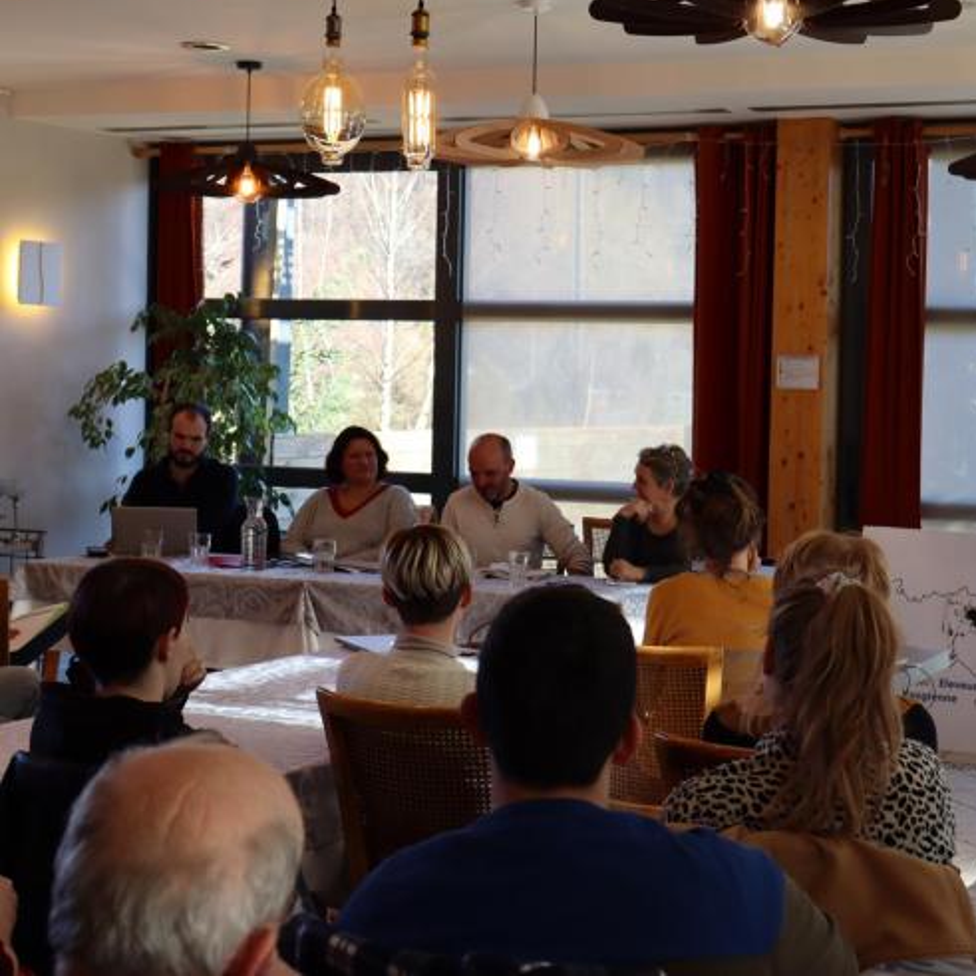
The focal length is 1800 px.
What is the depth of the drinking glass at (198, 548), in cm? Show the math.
Edge pixels: (200, 532), (200, 565)
Actual size ~ 12.8 cm
Size in the image = 565 - 532 = 33 px
Distance from the camera = focal length * actual size / size in the image = 1800 * 12.8 / 33 = 698.2 cm
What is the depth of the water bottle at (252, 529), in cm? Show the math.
Edge pixels: (254, 498), (254, 569)
Actual size ~ 27.4 cm
Size in the image = 569 - 498 = 71 px
Distance from the camera = focal length * actual size / size in the image = 1800 * 27.4 / 71 = 694.6 cm
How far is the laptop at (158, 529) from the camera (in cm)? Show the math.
Edge pixels: (110, 531), (195, 534)
Actual size ~ 33.7 cm
Size in the image = sqrt((195 - 110)**2 + (534 - 531)**2) = 85 px
Distance from the camera = focal length * actual size / size in the image = 1800 * 33.7 / 85 = 713.6 cm
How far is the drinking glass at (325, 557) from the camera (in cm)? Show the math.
Edge pixels: (324, 539), (324, 572)
Actual size ~ 12.7 cm
Size in the image = 572 - 539 = 33 px
Distance from the camera = focal length * actual size / size in the image = 1800 * 12.7 / 33 = 692.7 cm
